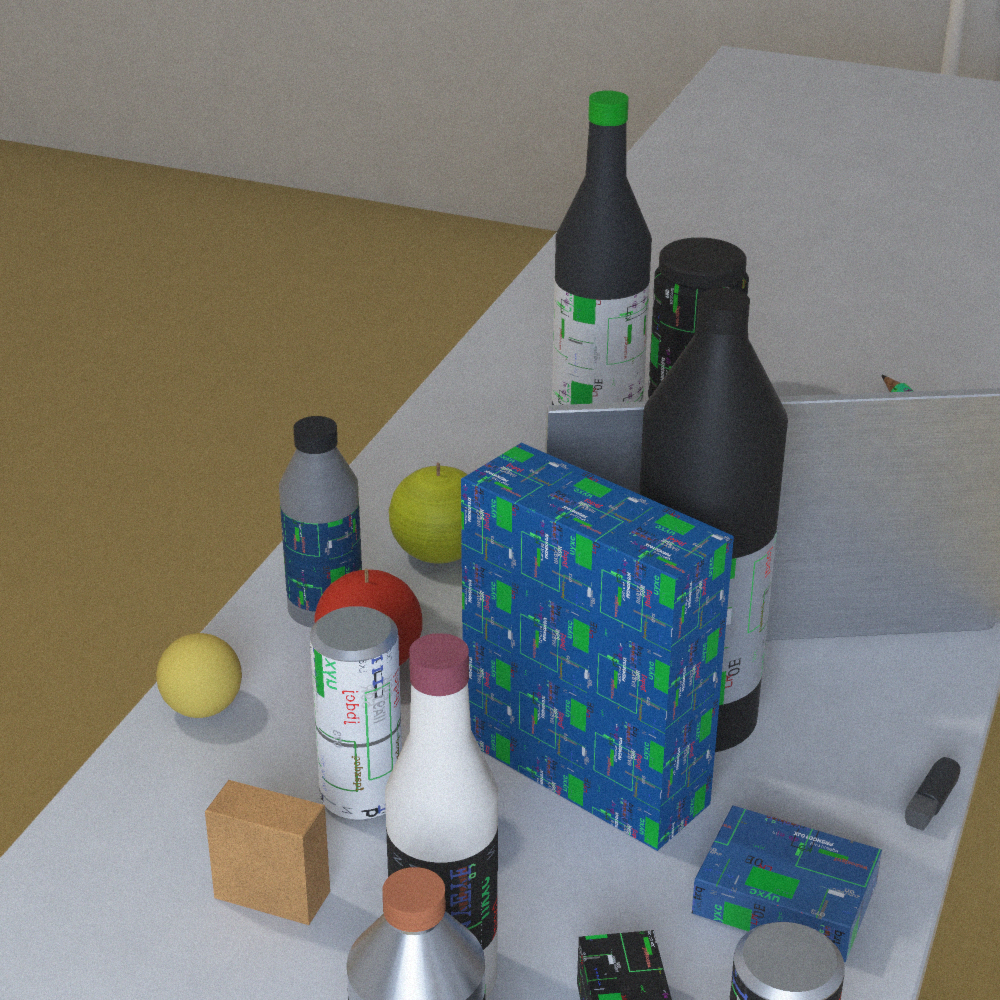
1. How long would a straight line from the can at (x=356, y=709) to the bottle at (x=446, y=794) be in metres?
0.169
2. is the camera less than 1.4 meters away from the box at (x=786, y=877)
Yes.
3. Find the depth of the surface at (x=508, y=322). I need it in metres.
1.733
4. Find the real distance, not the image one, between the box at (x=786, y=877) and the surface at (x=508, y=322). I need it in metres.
0.780
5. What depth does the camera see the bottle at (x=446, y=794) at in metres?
0.946
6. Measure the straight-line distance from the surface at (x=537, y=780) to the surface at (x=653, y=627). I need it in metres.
0.183
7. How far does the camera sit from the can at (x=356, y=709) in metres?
1.103
